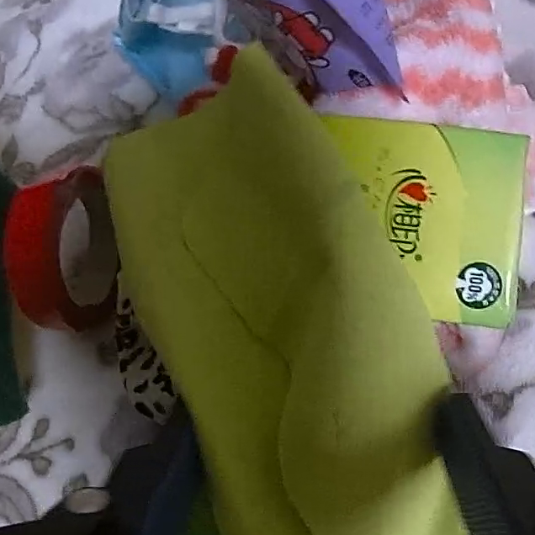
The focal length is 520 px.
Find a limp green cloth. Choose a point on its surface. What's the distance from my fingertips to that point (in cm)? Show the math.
Where the fingertips would meet: at (324, 407), depth ≈ 12.9 cm
Limp green cloth: at (290, 327), depth ≈ 11.1 cm
Ahead = object depth − fingertip depth = 11.1 − 12.9 = -1.8 cm
Right of the fingertips ≈ -0.7 cm
Down from the fingertips ≈ -2.3 cm
Straight-line distance = √(ahead² + right² + down²) = √((-1.8)² + (-0.7)² + (-2.3)²) = 3.0 cm
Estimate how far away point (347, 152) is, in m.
0.122
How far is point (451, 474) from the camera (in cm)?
9.8
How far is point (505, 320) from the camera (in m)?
0.115
